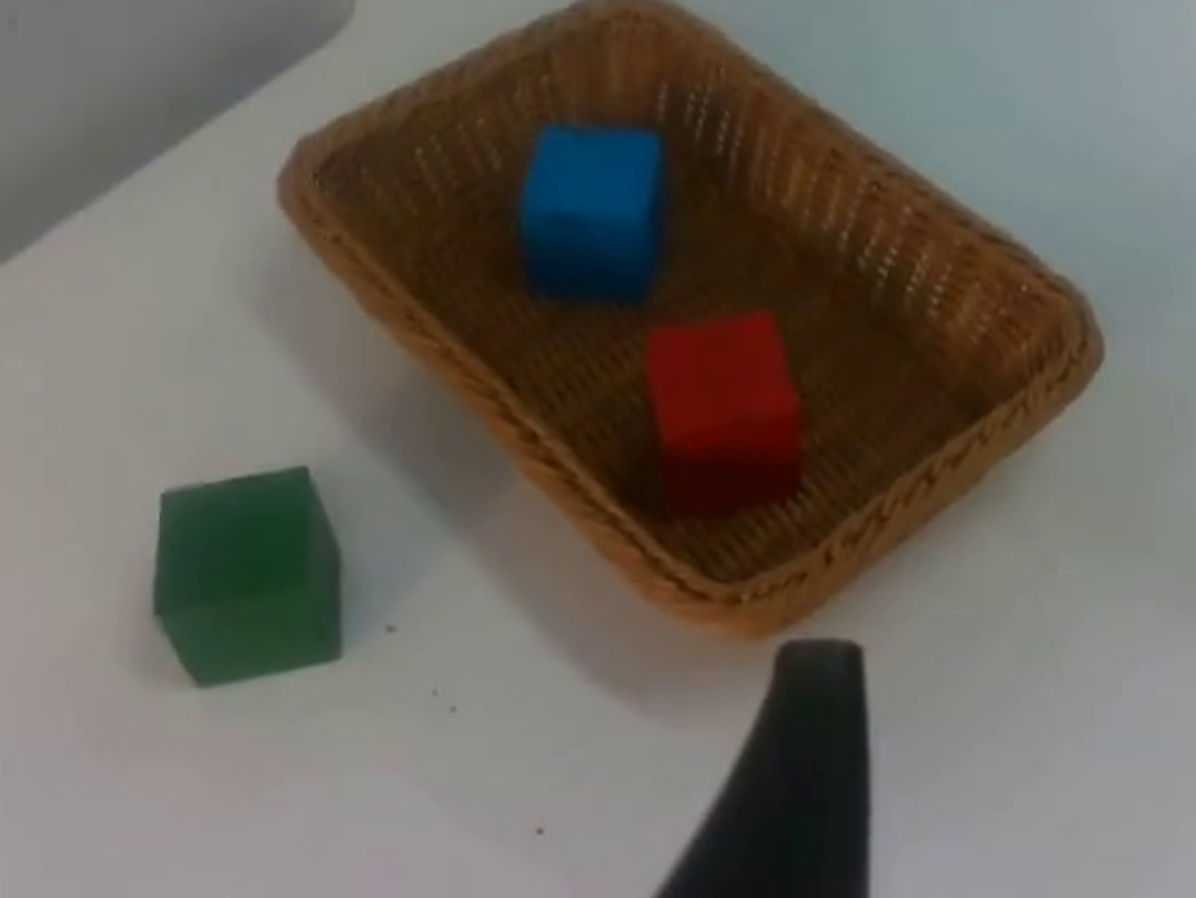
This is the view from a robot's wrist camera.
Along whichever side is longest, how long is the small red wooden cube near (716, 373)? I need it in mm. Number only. 69
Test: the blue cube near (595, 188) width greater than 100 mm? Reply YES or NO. NO
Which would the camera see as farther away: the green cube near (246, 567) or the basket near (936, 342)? basket
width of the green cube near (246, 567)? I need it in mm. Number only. 65
